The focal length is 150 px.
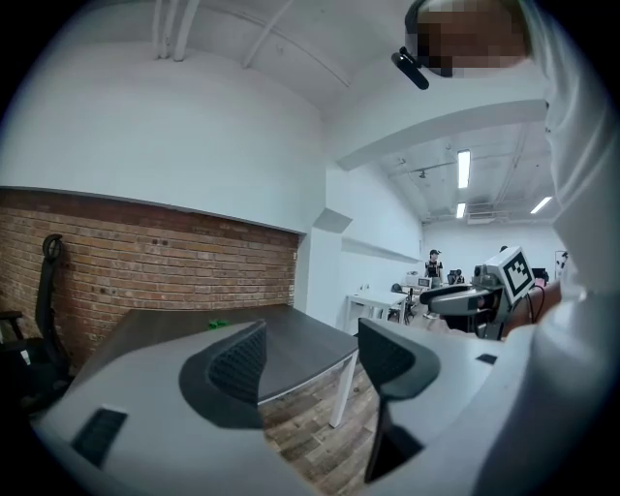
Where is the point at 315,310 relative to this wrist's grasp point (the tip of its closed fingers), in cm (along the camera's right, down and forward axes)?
(3.7, 51.6, 115.5)

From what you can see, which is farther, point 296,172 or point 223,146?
point 296,172

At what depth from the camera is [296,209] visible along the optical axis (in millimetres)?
1235

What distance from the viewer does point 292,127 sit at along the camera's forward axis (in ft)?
3.951

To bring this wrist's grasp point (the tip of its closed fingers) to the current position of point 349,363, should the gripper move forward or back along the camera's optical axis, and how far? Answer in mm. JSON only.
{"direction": "forward", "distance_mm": 548}

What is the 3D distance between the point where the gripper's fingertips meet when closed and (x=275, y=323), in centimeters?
89.4

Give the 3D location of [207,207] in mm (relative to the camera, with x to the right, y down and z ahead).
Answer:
(-644, -253, 792)

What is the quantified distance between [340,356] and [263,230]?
3.384ft

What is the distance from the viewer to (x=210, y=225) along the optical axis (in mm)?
916

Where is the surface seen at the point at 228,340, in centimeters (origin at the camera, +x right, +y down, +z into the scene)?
(-4.2, 4.7, 6.1)

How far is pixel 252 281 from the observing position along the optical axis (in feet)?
3.624

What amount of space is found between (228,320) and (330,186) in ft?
4.196

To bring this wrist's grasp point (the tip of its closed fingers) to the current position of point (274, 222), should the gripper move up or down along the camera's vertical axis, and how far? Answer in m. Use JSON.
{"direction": "up", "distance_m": 0.252}

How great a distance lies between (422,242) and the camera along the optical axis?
4741mm

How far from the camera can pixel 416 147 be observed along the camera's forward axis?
1.800m

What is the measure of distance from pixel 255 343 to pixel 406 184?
3959 millimetres

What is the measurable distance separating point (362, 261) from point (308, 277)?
124.2cm

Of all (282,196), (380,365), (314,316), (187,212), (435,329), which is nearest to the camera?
(380,365)

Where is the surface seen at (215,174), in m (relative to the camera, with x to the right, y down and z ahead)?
(-0.628, -0.486, 0.811)

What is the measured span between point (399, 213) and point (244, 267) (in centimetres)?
334.2

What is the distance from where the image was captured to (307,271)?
1247mm

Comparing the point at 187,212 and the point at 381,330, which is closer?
the point at 381,330

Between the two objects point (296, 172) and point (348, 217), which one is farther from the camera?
point (348, 217)

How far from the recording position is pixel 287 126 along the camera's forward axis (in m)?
1.167

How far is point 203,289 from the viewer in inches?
34.15

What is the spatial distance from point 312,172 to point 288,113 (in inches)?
28.12

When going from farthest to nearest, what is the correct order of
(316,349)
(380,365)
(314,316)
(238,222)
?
(314,316) > (238,222) > (316,349) > (380,365)
